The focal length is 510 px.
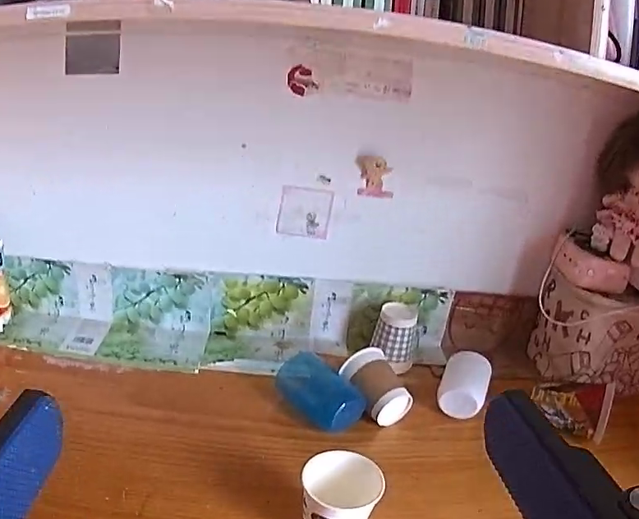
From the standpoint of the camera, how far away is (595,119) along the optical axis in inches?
26.21

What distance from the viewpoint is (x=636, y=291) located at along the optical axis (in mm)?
660

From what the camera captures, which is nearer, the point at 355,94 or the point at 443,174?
the point at 355,94

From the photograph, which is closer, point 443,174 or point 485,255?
point 443,174

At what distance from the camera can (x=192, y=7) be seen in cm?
32.0

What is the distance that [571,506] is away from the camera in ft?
0.24

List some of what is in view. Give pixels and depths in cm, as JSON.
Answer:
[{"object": "white cup", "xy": [465, 394], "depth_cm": 60.8}, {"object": "brown paper cup", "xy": [379, 396], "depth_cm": 59.0}, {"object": "blue cup", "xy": [319, 400], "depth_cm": 57.5}, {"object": "checked cup", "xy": [395, 334], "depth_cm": 69.4}]

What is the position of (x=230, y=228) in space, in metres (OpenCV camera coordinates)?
(-0.124, -0.043, 0.700)

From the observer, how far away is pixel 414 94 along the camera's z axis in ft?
2.11

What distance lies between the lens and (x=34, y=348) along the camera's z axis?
0.64 metres

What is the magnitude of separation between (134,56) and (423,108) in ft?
1.29

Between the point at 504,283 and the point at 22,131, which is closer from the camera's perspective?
the point at 22,131

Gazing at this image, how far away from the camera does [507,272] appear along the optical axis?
753 mm

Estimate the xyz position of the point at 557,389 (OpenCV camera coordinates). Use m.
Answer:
(0.318, 0.171, 0.603)

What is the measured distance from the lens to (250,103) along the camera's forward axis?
637 mm

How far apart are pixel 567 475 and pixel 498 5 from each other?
51.0 cm

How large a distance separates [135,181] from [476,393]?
539mm

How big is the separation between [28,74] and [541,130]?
0.74 m
